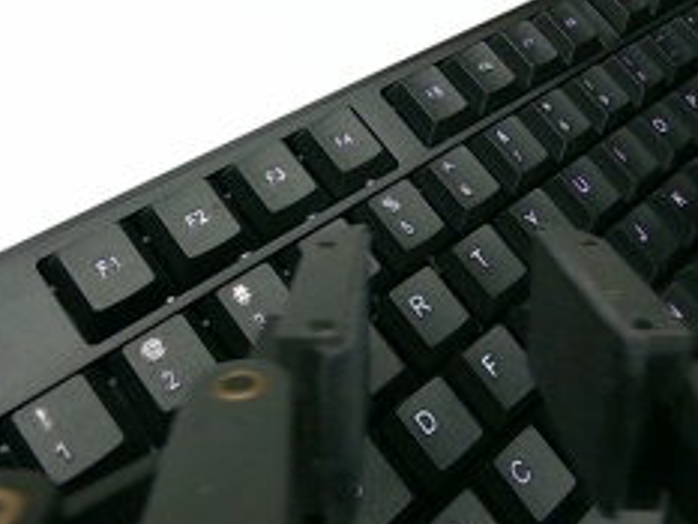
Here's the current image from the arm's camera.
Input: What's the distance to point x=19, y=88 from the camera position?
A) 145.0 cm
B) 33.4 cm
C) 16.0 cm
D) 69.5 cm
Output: C
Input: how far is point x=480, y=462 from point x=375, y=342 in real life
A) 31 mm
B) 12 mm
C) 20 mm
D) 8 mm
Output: A
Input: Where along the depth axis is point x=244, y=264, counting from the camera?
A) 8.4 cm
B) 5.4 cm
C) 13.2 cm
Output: C
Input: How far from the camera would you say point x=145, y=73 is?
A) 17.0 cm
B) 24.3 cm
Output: A
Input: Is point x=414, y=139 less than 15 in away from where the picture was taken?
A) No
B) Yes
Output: B
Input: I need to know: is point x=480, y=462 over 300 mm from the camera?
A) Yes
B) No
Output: B
